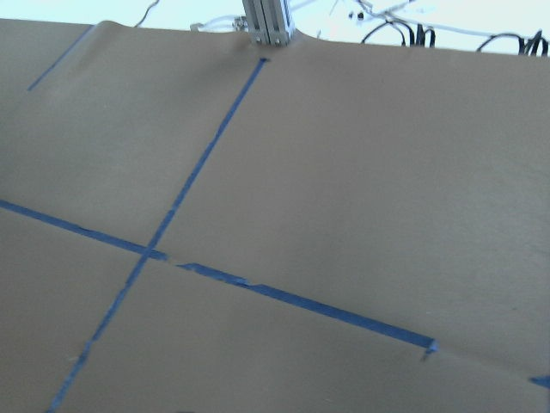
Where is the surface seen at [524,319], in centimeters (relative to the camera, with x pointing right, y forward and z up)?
(21.0, 33.4, -9.7)

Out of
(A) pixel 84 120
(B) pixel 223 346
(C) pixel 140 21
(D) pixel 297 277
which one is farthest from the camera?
(C) pixel 140 21

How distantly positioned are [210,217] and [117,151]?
0.636 ft

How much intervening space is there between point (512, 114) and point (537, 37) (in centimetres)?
18.7

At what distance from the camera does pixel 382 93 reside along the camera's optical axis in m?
0.521

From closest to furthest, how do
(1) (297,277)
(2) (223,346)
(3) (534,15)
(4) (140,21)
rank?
(2) (223,346)
(1) (297,277)
(3) (534,15)
(4) (140,21)

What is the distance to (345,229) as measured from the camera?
416 millimetres

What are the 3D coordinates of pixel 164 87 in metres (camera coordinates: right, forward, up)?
(-0.173, 0.615, 0.182)

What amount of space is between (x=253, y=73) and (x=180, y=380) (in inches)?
16.93

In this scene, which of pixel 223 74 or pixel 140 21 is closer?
pixel 223 74

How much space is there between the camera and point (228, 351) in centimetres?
36.4

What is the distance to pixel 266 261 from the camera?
411 mm

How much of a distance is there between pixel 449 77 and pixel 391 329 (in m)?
0.343

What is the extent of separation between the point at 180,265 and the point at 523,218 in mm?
350

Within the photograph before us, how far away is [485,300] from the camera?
349mm

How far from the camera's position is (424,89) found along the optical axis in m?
0.510

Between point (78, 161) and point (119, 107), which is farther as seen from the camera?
point (119, 107)

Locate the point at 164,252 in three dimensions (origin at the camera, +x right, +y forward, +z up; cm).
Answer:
(-12.4, 44.1, -5.3)

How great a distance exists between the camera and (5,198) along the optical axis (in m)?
0.539

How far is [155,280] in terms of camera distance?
0.422m

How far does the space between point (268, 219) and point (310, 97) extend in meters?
0.199

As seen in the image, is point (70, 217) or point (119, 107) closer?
point (70, 217)

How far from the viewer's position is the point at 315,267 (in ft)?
1.304
